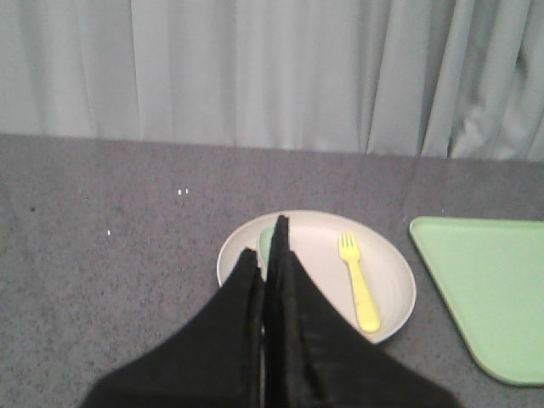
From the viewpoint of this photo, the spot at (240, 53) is 74 cm away.
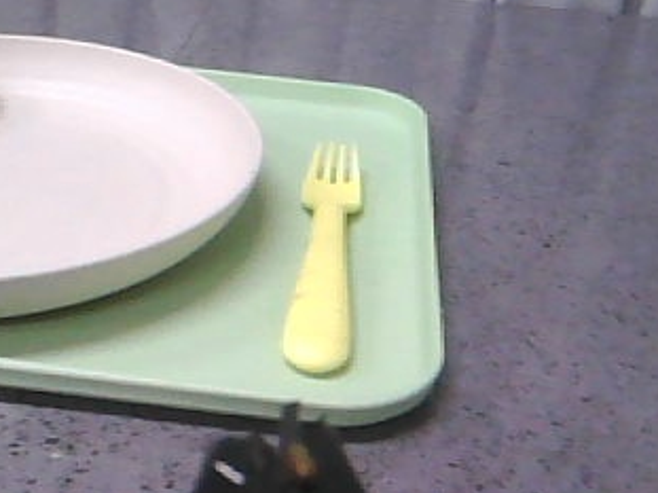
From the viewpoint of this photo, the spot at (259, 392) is 30 cm away.
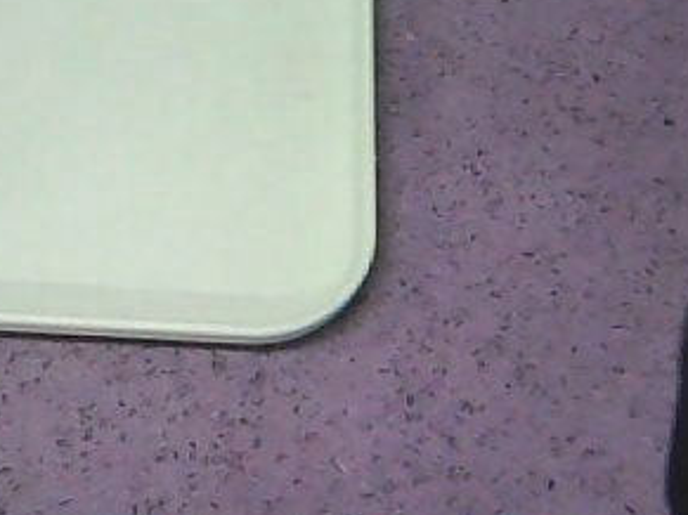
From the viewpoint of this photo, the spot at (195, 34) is 37 cm away.
